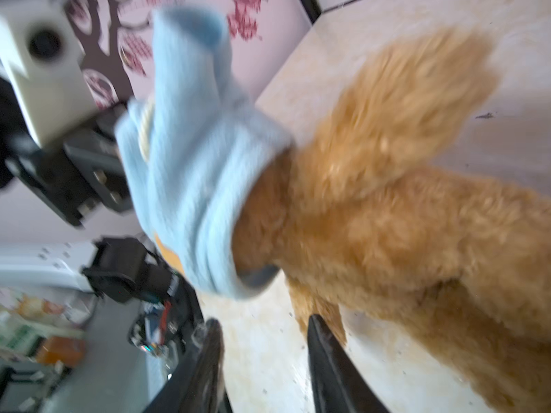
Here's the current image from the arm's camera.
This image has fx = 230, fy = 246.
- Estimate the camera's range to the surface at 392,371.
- Approx. 205 mm.
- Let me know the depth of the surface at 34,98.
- Approx. 138 mm.
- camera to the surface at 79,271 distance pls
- Approx. 341 mm.
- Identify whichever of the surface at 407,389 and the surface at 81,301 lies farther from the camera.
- The surface at 81,301.
